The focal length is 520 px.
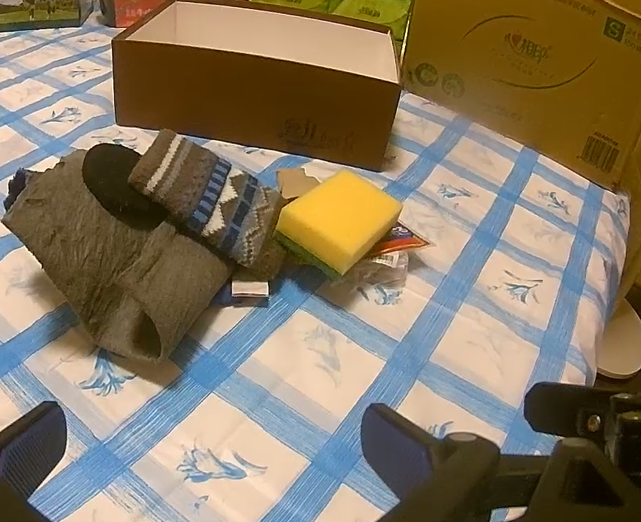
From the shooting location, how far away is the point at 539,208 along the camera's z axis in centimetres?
64.4

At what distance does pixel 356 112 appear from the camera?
1.900 feet

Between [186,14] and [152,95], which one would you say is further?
[186,14]

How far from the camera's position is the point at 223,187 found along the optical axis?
0.429 meters

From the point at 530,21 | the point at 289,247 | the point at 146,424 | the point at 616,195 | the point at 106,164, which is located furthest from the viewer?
the point at 616,195

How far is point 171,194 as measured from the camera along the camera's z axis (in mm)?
389

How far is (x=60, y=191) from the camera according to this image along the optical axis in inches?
13.65

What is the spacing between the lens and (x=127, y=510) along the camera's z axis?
0.284m

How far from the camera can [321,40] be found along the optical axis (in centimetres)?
75.4

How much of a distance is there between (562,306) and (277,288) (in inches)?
11.87

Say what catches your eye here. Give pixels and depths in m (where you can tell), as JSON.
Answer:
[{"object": "tall cardboard carton", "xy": [543, 49], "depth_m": 0.675}, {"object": "patterned grey-blue sock", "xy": [216, 203], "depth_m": 0.415}, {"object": "grey knitted garment", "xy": [119, 265]}, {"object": "yellow sponge", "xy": [338, 217], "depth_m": 0.438}, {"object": "open brown box", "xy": [258, 98], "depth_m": 0.577}]

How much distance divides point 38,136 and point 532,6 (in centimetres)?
70.4

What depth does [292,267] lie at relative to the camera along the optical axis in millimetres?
476

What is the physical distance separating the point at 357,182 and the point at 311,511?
11.63 inches

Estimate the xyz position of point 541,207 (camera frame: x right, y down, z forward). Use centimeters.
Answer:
(29.7, -7.2, 64.8)

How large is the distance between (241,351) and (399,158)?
0.374 m

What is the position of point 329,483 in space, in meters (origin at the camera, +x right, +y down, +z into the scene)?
(0.011, 0.149, 0.329)

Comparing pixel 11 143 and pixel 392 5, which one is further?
pixel 392 5
